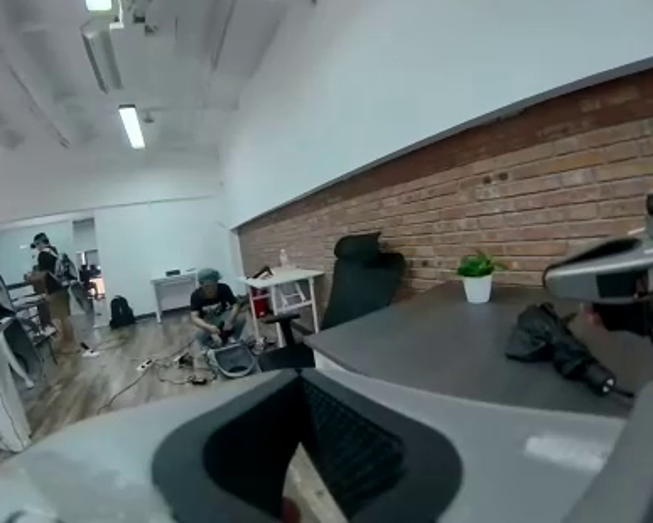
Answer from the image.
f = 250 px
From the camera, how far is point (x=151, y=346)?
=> 249.0 cm.
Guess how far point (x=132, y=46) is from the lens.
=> 118.0 cm.
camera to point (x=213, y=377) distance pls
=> 190.8 cm.
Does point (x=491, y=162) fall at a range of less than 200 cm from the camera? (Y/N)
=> Y.
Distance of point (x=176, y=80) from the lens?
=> 214.3 cm.
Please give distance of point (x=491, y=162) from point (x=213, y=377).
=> 231.7 cm.
